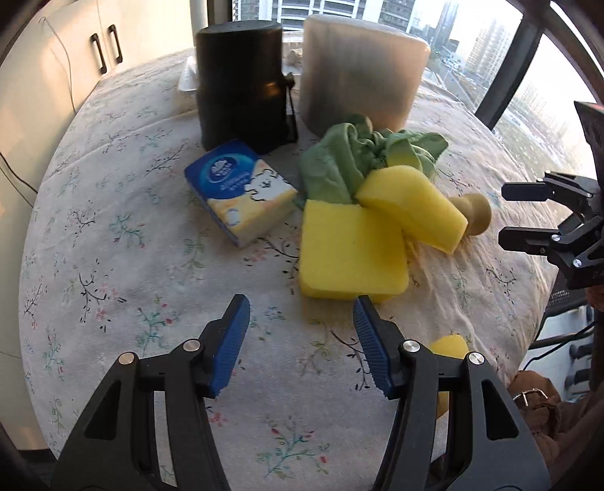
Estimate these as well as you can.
measured depth of the floral tablecloth at (151, 264): 14.2 centimetres
the crumpled green cloth at (351, 159) z distance from camera: 15.7 centimetres
dist the black cylindrical container at (242, 83) to the translucent grey bin at (362, 72): 9.5 centimetres
the small yellow egg-shaped sponge at (449, 348) depth from viewpoint: 10.4 centimetres
more distant of the surface at (454, 363) / the tan dumbbell-shaped sponge at (474, 215): the tan dumbbell-shaped sponge at (474, 215)
the translucent grey bin at (362, 72) camera depth: 14.5 centimetres
